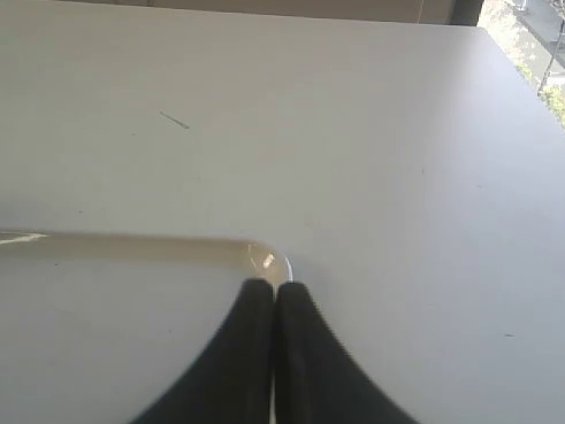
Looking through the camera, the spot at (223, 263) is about 34.7 centimetres away.
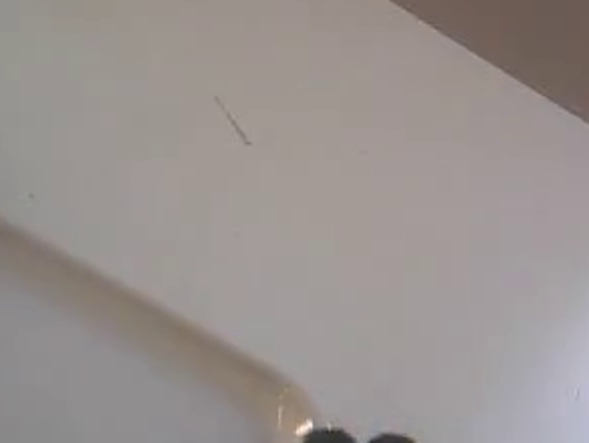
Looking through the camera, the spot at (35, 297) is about 34.5 centimetres away.
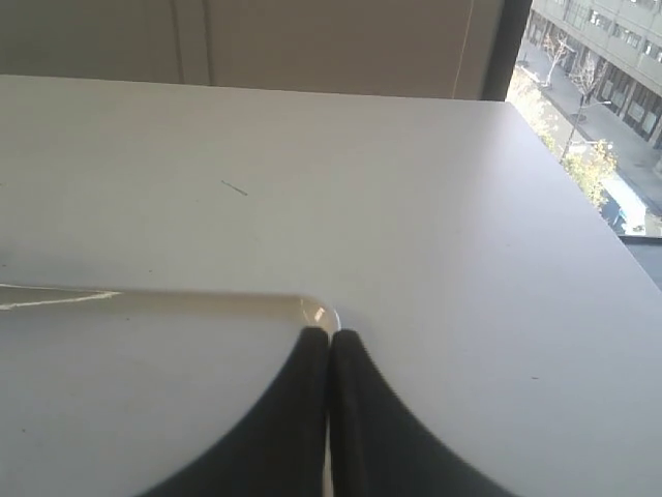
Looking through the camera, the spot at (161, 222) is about 43.4 centimetres away.
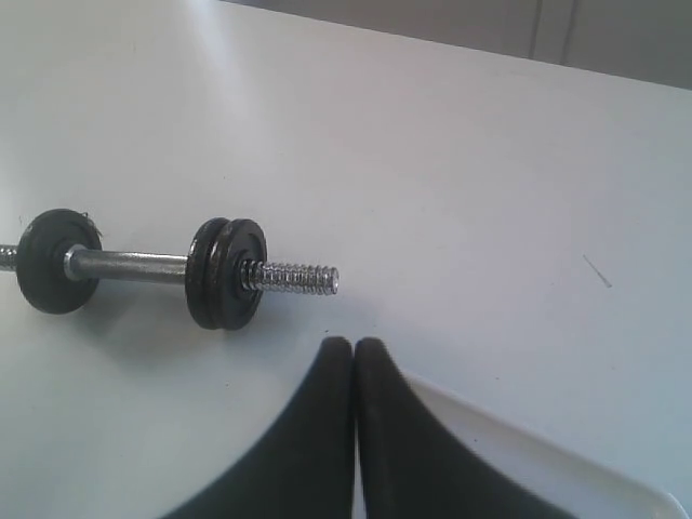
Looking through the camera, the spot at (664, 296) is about 44.2 centimetres away.
